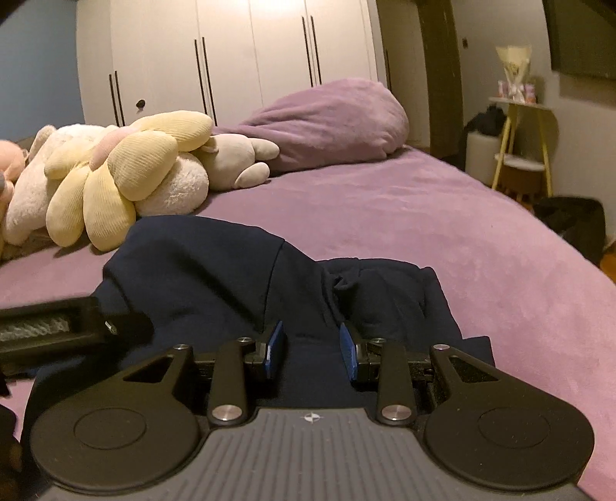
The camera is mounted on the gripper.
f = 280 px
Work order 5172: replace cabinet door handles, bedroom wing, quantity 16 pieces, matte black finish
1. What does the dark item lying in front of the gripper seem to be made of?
Dark woven fabric
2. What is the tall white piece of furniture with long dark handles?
Wardrobe
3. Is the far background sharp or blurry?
Blurry
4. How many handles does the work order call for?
16 pieces
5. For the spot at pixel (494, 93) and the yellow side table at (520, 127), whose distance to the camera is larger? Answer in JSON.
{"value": "spot at pixel (494, 93)"}
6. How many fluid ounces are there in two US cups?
16 fluid ounces
